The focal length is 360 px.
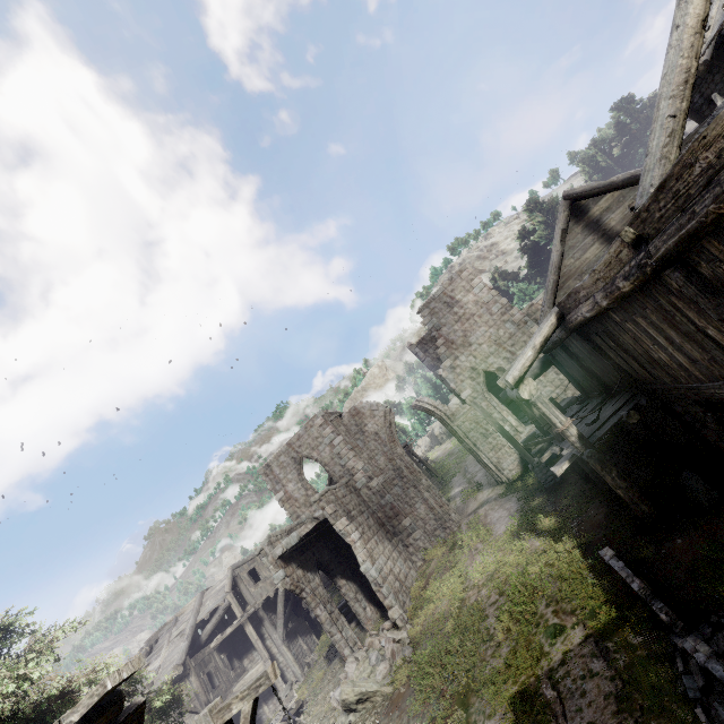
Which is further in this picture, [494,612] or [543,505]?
[543,505]

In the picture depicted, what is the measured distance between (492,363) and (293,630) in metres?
23.5

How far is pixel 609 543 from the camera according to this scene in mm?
9867

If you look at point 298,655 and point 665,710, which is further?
point 298,655

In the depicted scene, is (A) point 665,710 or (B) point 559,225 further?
(B) point 559,225

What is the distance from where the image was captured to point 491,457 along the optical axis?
20.6 metres

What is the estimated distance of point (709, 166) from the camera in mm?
3729

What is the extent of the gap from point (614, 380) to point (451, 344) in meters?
12.2

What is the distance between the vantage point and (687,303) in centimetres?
559

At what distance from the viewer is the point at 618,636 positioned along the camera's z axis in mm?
7254

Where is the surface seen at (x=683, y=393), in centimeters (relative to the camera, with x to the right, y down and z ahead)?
(676, 65, 760)

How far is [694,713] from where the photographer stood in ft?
17.4

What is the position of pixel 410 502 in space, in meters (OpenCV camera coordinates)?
(2.84, 8.33, 21.41)

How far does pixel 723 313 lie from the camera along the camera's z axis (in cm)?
494

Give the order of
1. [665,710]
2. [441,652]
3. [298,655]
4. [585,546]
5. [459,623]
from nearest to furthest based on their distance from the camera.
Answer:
[665,710] < [585,546] < [441,652] < [459,623] < [298,655]

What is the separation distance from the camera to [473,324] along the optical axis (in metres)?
22.2

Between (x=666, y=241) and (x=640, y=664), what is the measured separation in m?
7.24

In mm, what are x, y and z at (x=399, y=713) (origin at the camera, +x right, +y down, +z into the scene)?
(1129, 10469, 10789)

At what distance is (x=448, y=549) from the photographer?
18938 mm

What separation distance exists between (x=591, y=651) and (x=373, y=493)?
49.1 feet

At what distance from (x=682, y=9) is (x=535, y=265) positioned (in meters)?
53.5

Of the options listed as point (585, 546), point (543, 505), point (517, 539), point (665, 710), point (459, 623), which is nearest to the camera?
point (665, 710)

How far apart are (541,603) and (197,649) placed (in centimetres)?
2237
